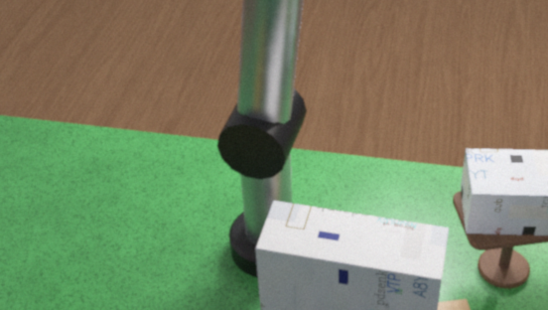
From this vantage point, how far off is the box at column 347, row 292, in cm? 75.9
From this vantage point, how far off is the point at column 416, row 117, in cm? 254.1
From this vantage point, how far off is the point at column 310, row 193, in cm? 108.7
